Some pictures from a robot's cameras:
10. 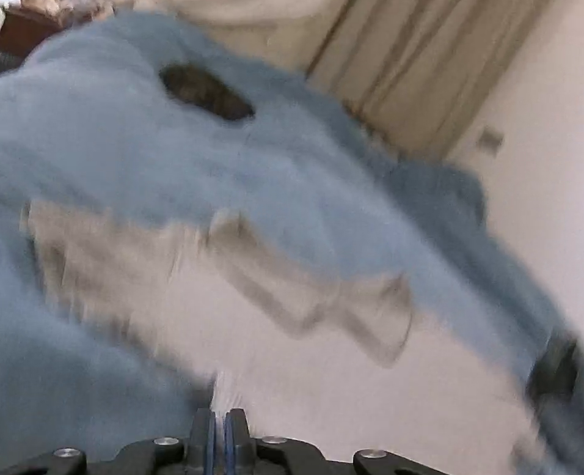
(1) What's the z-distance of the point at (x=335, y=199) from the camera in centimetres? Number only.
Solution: 89.2
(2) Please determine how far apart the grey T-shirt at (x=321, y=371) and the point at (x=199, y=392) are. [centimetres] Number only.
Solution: 14.8
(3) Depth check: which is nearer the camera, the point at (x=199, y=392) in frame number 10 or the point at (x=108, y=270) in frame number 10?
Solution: point at (x=199, y=392) in frame number 10
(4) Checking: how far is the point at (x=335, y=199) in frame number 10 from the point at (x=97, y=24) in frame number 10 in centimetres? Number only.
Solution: 107.3
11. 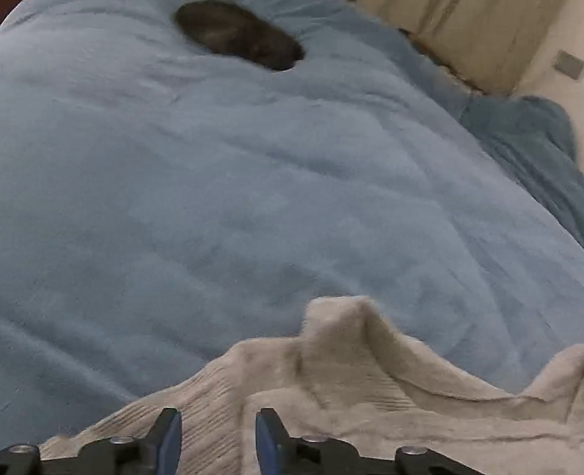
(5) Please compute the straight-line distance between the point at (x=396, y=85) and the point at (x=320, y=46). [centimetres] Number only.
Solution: 25.4
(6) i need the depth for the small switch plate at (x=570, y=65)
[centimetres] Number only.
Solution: 140.1
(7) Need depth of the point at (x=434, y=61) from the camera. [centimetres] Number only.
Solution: 160.0
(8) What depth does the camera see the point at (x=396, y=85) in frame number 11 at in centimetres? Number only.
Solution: 89.3
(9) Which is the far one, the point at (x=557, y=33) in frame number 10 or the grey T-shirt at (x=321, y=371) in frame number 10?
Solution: point at (x=557, y=33) in frame number 10
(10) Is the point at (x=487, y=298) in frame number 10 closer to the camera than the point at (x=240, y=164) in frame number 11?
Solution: Nope.
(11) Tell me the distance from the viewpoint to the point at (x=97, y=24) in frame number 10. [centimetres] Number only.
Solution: 132.9
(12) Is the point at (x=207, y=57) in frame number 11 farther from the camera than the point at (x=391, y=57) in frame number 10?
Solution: Nope.
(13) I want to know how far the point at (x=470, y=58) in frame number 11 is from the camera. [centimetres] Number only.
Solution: 161.4
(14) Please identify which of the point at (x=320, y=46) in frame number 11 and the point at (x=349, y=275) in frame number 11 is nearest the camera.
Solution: point at (x=349, y=275) in frame number 11
